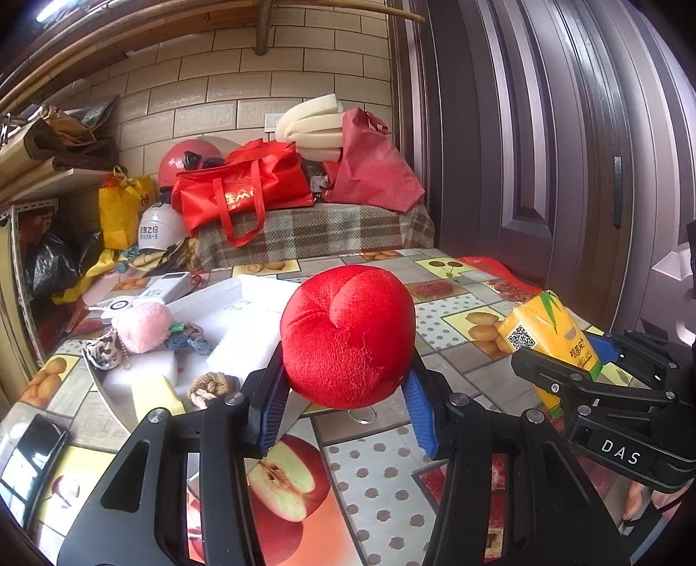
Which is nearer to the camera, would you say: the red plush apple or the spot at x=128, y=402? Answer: The red plush apple.
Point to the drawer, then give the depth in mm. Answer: I don't see the drawer anywhere in the frame.
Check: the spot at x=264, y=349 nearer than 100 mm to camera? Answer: No.
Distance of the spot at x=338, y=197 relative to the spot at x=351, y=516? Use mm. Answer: Approx. 804 mm.
